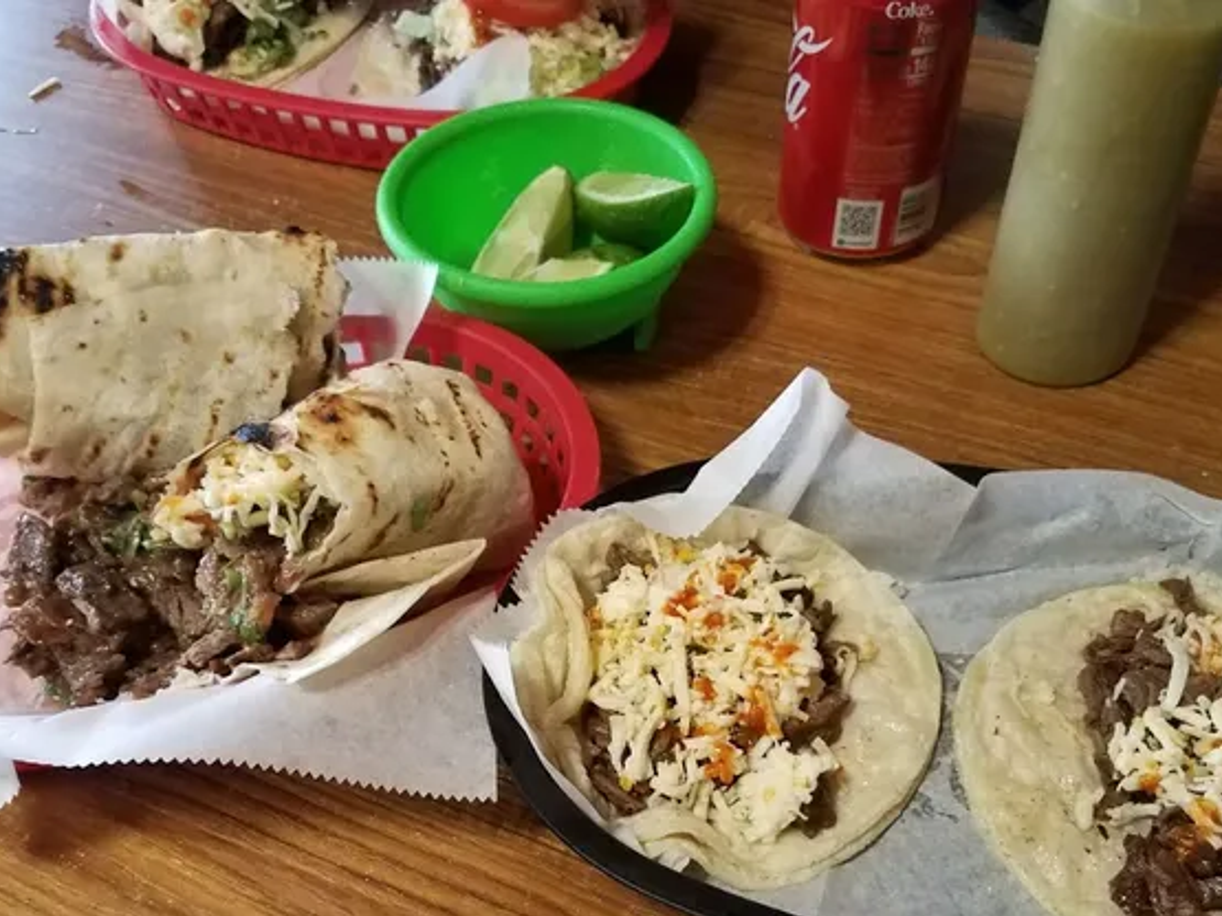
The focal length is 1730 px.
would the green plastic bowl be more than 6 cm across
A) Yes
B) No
A
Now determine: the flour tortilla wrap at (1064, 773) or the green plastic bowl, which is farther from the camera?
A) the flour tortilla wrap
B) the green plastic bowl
B
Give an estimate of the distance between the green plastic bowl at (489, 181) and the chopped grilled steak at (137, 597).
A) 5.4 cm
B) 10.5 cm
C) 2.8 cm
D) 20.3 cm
D
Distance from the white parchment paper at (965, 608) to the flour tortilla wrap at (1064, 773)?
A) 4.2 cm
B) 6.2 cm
B
